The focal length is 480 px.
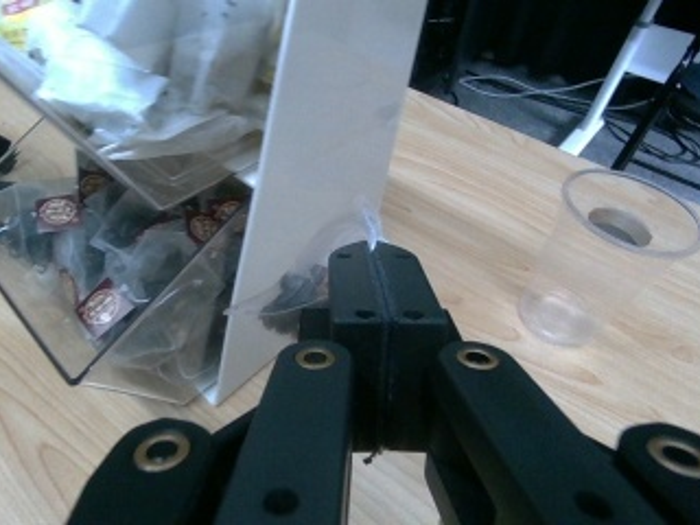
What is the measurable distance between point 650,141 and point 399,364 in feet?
6.586

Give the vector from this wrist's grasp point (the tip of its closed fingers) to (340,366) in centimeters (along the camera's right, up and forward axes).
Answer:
(-0.3, -0.9, -4.1)

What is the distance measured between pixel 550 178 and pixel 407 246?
0.176m

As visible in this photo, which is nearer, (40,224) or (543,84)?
(40,224)

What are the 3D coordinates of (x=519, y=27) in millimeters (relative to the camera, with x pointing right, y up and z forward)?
(683, 953, 1959)

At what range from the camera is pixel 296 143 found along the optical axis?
7.04 inches

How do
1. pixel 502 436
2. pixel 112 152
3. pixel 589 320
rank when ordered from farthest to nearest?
pixel 589 320, pixel 112 152, pixel 502 436

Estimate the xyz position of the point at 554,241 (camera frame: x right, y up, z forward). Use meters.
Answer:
(0.114, 0.012, 0.274)

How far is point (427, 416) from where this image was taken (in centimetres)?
8.2

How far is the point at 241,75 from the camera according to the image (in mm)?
152

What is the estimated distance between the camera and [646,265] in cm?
24.0

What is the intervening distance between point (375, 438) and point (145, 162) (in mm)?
115

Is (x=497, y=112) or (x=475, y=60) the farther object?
(x=475, y=60)

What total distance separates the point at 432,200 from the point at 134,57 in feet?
0.983

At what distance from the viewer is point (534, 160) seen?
0.458m

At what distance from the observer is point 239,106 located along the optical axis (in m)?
0.159

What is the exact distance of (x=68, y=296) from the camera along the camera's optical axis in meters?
0.215

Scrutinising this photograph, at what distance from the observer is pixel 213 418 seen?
0.793 ft

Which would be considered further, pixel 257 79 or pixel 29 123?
pixel 29 123

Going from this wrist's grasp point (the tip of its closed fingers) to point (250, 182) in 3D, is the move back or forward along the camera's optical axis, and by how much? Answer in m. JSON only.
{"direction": "forward", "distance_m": 0.065}

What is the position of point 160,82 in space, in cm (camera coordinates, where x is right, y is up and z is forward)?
(-5.5, 5.2, 13.4)

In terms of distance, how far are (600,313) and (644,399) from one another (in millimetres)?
57

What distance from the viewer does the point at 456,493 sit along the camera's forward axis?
0.231ft

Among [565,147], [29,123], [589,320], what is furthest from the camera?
[565,147]

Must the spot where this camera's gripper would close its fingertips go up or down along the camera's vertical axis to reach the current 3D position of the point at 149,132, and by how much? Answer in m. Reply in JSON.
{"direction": "up", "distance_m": 0.045}

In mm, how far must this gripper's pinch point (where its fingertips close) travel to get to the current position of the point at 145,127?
80

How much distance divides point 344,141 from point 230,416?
0.493 feet
